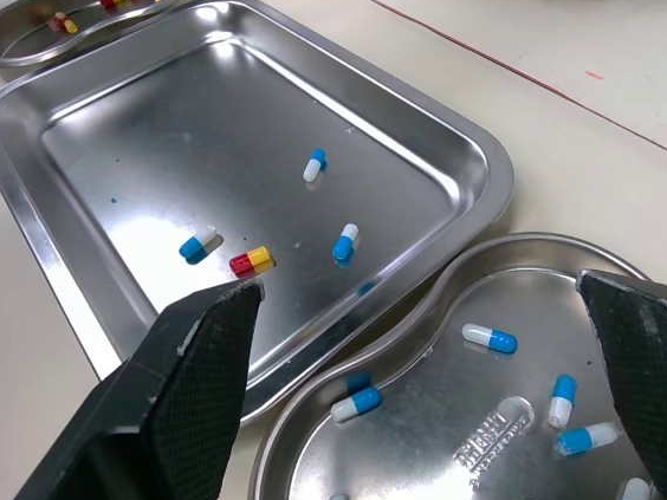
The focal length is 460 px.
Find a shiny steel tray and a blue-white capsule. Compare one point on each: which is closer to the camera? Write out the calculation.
Shiny steel tray: pixel (181, 128), depth ≈ 30.0 cm
Blue-white capsule: pixel (497, 341), depth ≈ 18.8 cm
Depths: 18.8 < 30.0
Closer to the camera: blue-white capsule
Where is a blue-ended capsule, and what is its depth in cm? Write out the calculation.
Location: (194, 246)
Edge pixels: (185, 258), (215, 229)
Apparent size = √((215 - 185)² + (258 - 229)²) = 42 px
Real size ≈ 2.1 cm
Distance = focal length · real size / apparent size = 460 · 2.1 / 42 = 23.0 cm
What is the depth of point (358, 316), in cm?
18.2
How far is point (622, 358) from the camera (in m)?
0.09
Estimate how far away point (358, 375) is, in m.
0.18
